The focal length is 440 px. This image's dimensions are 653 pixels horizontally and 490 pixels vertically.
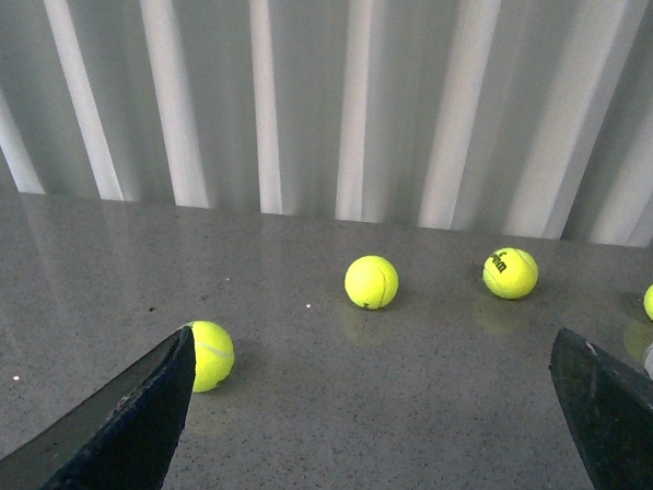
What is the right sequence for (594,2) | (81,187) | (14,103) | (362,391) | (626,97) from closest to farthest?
(362,391), (594,2), (626,97), (14,103), (81,187)

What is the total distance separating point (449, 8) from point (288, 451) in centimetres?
58.0

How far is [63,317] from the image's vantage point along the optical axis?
0.510 m

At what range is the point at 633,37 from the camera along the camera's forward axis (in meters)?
0.582

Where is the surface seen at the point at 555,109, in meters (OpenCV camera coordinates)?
(0.339, -0.200, 0.645)

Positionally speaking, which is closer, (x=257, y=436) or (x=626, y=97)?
(x=257, y=436)

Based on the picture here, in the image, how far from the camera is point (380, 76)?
63.4 cm

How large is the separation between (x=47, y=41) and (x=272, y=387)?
626 millimetres

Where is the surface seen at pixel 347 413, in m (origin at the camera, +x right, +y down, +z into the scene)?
(0.020, 0.161, 0.412)

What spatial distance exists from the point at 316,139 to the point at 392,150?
12.1 centimetres

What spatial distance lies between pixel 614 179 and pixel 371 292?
0.464 metres

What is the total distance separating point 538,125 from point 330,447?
55.8 centimetres

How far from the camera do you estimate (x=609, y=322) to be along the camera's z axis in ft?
1.837

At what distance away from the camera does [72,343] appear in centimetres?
47.3

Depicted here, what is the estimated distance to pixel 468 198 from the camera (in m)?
0.725

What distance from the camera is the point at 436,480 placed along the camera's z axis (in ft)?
1.175

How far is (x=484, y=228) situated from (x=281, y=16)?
1.527ft

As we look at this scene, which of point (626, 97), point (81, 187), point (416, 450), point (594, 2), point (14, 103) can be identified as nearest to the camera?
point (416, 450)

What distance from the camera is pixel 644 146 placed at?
647mm

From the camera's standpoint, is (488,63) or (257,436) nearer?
(257,436)

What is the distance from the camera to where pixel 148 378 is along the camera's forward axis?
0.079 meters

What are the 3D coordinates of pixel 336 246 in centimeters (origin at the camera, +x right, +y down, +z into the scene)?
(1.6, 0.3, 69.1)

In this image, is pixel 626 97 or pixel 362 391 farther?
pixel 626 97
